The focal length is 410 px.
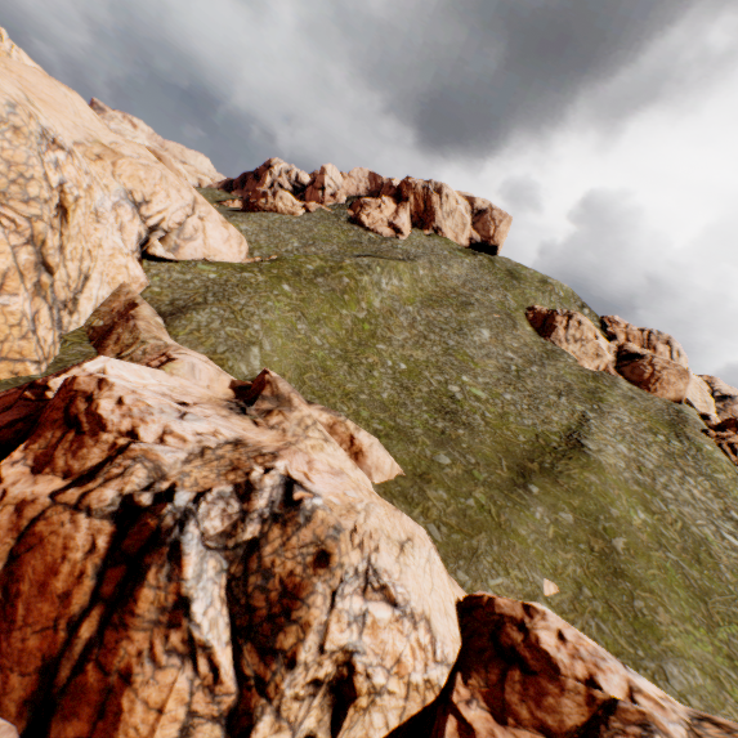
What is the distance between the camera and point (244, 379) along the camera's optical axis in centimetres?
2977

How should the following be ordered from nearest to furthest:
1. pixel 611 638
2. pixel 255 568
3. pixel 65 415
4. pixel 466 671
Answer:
pixel 255 568, pixel 466 671, pixel 65 415, pixel 611 638

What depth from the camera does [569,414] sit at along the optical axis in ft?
141

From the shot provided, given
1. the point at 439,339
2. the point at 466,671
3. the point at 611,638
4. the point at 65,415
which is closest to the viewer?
the point at 466,671

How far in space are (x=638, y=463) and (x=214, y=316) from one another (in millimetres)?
39493

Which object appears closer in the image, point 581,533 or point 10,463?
point 10,463

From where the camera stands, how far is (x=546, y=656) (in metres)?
13.0

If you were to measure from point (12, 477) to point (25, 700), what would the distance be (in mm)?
6582

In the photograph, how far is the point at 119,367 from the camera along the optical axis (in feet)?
68.9

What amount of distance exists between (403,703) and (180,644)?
21.8 feet

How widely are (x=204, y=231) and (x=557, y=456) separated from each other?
4082cm

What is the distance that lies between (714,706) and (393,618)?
653 inches

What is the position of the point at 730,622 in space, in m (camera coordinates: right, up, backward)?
(20.61, -14.43, -23.46)

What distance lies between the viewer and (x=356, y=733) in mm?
11433

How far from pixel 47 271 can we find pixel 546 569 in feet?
107

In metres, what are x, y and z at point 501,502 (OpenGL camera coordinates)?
(8.56, -8.62, -26.55)

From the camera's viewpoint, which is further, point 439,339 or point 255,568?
point 439,339

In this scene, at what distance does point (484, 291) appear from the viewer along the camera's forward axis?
7144 centimetres

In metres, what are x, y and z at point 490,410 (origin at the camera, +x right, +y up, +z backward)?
(11.70, -3.95, -39.81)

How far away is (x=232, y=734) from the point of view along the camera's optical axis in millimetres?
10185

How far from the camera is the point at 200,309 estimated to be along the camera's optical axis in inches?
1313

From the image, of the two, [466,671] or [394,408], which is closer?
[466,671]

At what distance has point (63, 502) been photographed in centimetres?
1257
